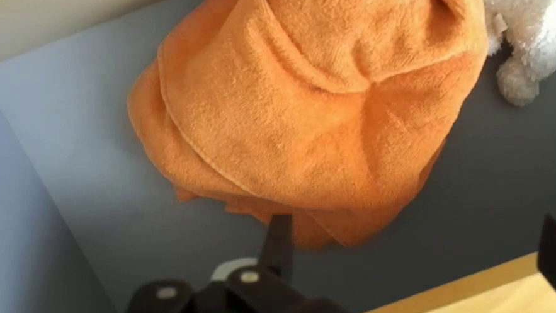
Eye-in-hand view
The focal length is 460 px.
Which is the closer of the two, the point at (110, 130) or the point at (247, 29)?
Answer: point at (247, 29)
Give me the range from the camera to the cloth @ (310, 91). (Unit: millimeters) Just the number.
Answer: 329
Hey, which is nearer the camera, the point at (437, 8) or the point at (72, 233)?
Answer: point at (437, 8)
distance from the cloth @ (310, 91) to the point at (72, 233) in millimeters? Just the number.
Answer: 301
I need the actual distance from the point at (247, 29) to the point at (437, 8), not the on-screen one. (Unit: millimeters) Just the number.
Answer: 126
Give me the range from the camera to the point at (390, 279). (Unit: millimeters) Just the number.
Answer: 456
Find the distance between the point at (347, 176) and the camera. (Unit: millimeters) Just the number.
Answer: 344
I'd like to know the distance between the point at (390, 279) and the point at (110, 130). (Unit: millimeters) Just the number.
Answer: 311
